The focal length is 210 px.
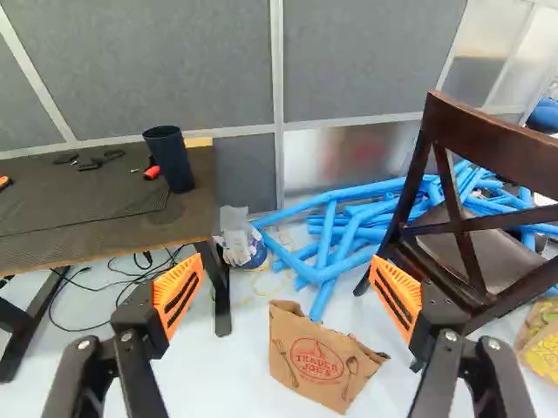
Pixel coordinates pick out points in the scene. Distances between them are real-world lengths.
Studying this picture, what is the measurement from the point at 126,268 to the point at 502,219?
1515 mm

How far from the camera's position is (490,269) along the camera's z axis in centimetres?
63.6

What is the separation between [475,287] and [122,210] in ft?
3.014

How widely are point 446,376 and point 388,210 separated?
1308 mm

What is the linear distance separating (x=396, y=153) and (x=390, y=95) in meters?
0.369

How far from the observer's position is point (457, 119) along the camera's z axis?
0.381 m

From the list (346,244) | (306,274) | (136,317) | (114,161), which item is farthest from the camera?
(346,244)

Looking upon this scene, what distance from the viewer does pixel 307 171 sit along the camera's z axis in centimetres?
118.2

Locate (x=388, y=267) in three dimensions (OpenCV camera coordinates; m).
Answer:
(0.076, 0.038, 0.157)

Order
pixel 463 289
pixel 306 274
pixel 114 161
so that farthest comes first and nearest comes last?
1. pixel 306 274
2. pixel 114 161
3. pixel 463 289

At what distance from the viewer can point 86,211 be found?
21.09 inches

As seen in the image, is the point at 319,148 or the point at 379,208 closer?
the point at 319,148

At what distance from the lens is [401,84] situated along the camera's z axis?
97.5 cm

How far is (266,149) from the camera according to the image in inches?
40.52

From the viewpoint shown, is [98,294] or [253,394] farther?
[98,294]

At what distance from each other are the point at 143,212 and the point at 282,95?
704 millimetres

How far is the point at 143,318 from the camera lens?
0.113m

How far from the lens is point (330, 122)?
101.5 centimetres

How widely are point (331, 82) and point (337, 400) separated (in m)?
1.215

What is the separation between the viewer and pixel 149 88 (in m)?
0.767

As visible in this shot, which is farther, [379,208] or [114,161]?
[379,208]

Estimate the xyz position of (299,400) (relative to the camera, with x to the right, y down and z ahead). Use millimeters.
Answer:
(45, 656, 743)

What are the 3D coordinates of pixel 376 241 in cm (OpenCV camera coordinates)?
(50.7, 13.8, 119.0)
